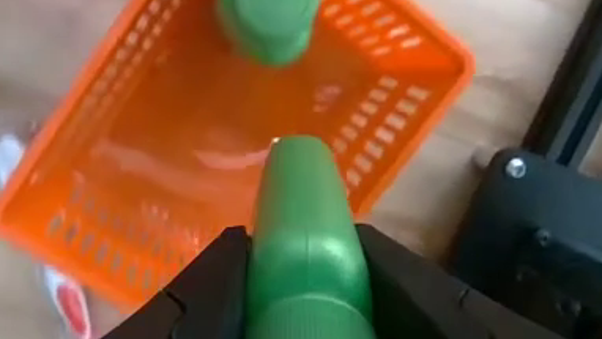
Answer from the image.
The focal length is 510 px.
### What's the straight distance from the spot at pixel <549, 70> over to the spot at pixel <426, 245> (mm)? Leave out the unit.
107

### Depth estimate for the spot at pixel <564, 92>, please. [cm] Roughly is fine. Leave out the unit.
26

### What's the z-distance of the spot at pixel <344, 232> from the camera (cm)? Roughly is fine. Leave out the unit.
9

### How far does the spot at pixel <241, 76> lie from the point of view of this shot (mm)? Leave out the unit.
231

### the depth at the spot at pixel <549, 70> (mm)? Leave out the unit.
264

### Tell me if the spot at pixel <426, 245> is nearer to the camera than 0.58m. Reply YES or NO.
YES

